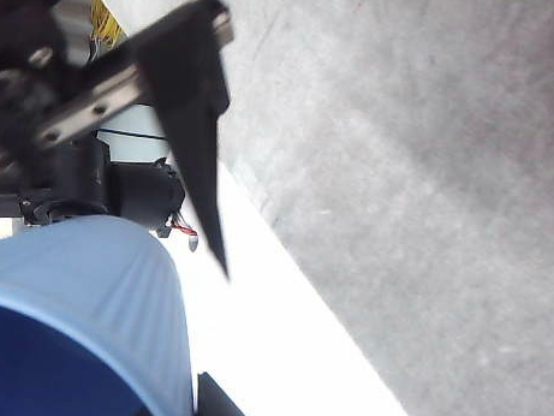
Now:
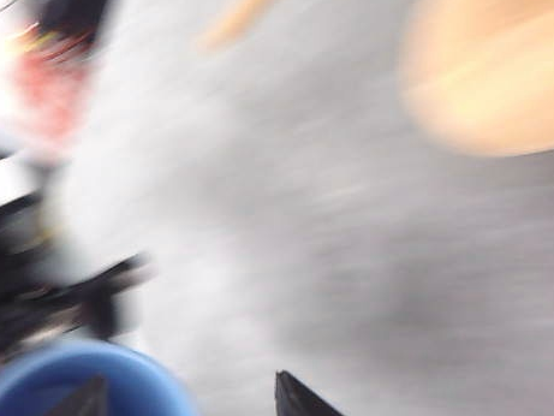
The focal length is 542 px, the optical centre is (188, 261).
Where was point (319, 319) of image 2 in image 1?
[504, 106]
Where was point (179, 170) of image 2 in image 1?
out of view
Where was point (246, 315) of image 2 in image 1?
[372, 108]
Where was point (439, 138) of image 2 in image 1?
out of view
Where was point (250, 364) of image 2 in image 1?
[374, 178]
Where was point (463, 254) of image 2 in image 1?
out of view
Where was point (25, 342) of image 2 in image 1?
[52, 132]
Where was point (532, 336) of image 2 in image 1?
out of view
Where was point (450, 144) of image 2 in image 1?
out of view
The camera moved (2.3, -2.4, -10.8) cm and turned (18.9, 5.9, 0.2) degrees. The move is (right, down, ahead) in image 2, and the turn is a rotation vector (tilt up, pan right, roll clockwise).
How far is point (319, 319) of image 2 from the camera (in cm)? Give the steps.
Match in image 1: (504, 106)
Lens distortion: small
Without the rotation = (504, 106) rotated by (-18.9, -5.9, -0.2) degrees = (423, 291)
Shift in x = 423 - 319 = 104 px
Pixels from centre = 423 - 188 = 235 px
Depth = (focal length * move right - pixels from centre * move ahead) / shift = (542 * 2.3 - 235 * (-10.8)) / 104 = (1246.6 - (-2538)) / 104 = 3784.6 / 104 = 36.4 cm
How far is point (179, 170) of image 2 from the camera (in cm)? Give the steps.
Match in image 1: out of view, so can't triangulate
Depth ~ 57.3 cm
